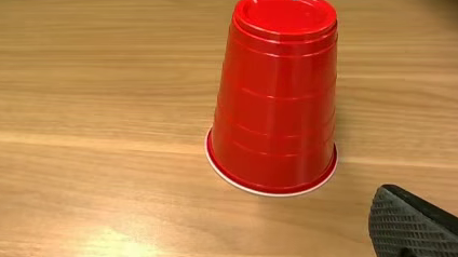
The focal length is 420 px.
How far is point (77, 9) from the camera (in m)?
0.535
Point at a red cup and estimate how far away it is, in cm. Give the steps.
Location: (269, 140)
Edges: (219, 92), (334, 92)
Apparent size = 334 - 219 = 115 px
Real size: about 7.0 cm
Distance from the camera = focal length * real size / apparent size = 420 * 7.0 / 115 = 25.6 cm
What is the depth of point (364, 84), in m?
0.375
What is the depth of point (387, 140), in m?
0.316
